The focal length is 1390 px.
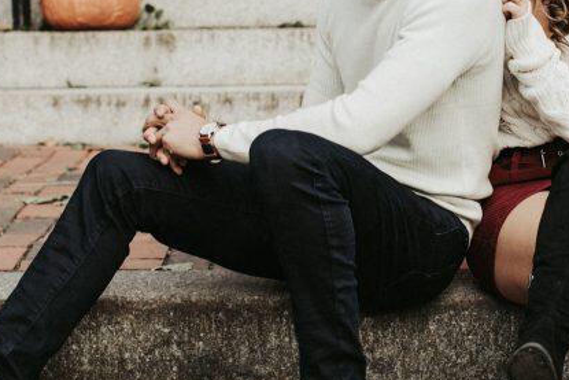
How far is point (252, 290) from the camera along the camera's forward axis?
10.0ft

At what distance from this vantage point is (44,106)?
5.49m

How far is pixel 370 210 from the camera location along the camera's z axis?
8.78ft

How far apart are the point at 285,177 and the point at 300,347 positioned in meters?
0.33

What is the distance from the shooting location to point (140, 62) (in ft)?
18.7

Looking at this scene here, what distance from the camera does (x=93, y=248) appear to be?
9.17 ft

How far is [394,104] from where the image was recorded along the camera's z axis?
2652 mm

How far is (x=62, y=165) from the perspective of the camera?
16.4 ft

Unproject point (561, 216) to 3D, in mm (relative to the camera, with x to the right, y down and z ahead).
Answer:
(520, 50, 2588)

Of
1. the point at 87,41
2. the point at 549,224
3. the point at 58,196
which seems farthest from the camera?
the point at 87,41

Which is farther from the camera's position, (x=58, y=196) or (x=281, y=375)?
(x=58, y=196)

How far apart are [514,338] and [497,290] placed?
15 centimetres

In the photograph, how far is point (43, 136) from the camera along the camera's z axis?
18.0ft

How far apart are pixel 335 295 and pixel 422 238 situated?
0.25 meters

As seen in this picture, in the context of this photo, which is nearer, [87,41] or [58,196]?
[58,196]

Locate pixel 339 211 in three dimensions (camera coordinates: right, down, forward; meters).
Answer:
(0.10, 0.04, 2.62)

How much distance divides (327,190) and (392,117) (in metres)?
0.20

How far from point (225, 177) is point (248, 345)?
424 millimetres

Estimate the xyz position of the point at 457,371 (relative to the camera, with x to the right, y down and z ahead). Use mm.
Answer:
(373, 391, 3011)

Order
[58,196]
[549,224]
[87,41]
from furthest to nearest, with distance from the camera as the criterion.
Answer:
[87,41]
[58,196]
[549,224]

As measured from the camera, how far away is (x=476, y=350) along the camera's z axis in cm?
299

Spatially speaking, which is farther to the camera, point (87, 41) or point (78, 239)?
point (87, 41)

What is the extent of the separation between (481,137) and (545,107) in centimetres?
14
